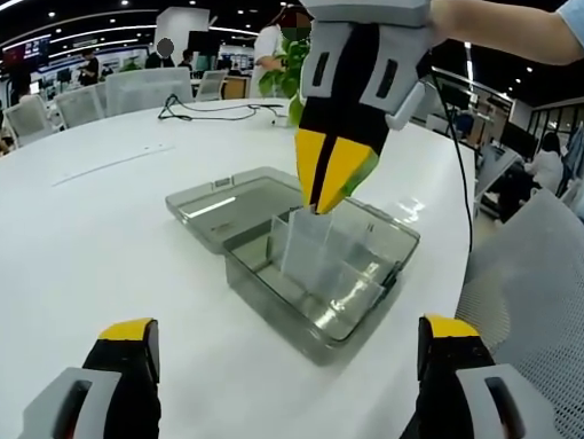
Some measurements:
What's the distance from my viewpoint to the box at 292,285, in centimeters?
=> Maybe 21.4cm.
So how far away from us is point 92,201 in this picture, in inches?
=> Point 92,201 sits about 10.6in away.
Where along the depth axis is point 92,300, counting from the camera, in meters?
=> Around 0.152m.
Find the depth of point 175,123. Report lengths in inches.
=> Somewhere near 25.7in.
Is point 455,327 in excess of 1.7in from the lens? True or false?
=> true
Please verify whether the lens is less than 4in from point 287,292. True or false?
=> false
